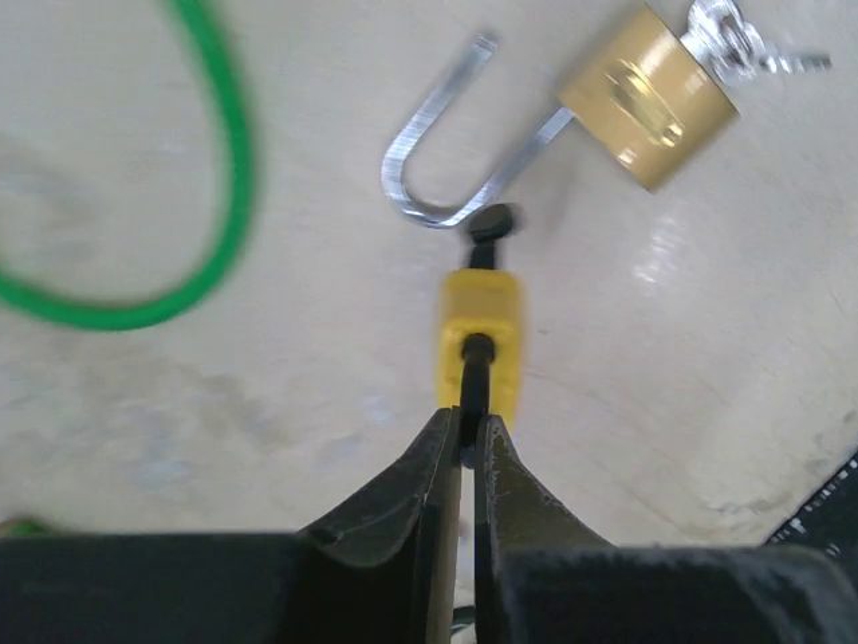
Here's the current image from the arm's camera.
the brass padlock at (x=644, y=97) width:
5.5 cm.
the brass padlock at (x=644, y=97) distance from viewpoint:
22.1 cm.
